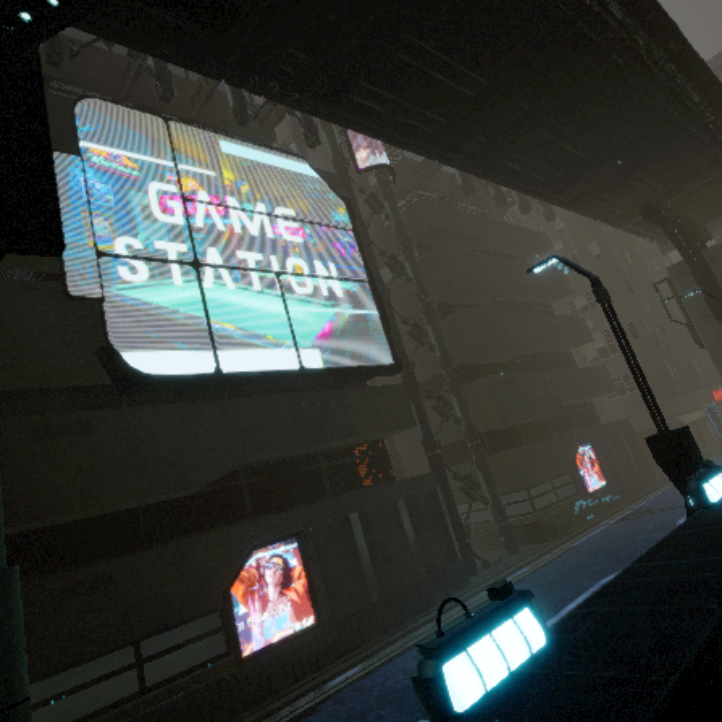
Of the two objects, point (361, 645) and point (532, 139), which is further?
point (532, 139)

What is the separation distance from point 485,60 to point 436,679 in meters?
11.3

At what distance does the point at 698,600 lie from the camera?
4111 mm

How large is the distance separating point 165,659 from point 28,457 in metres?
4.76

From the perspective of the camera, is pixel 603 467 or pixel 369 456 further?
pixel 603 467

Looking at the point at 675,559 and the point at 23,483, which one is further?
the point at 23,483

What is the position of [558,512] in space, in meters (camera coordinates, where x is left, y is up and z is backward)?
(-7.58, -5.84, -20.60)

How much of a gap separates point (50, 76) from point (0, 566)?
16.5 meters

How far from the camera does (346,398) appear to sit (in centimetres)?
1552

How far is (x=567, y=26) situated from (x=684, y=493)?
362 inches

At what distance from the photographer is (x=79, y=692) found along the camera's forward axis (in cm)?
910

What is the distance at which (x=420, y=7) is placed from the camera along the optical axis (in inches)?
353

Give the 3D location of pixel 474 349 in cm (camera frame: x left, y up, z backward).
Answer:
(-459, 50, -2141)

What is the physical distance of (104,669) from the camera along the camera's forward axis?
9.45 m

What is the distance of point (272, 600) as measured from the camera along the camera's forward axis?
11695 millimetres

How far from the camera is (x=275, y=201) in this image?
16.3 meters

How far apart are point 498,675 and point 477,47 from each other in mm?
10853

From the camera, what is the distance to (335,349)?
15.6 m

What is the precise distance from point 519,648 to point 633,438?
27776 millimetres

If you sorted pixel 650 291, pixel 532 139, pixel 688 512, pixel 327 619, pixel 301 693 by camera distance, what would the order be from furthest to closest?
pixel 650 291 > pixel 532 139 > pixel 327 619 > pixel 301 693 > pixel 688 512

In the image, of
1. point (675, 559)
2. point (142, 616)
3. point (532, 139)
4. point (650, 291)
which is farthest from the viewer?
point (650, 291)

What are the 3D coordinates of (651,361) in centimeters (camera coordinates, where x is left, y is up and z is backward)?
(-1831, 6, -3366)

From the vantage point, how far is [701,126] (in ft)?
52.8
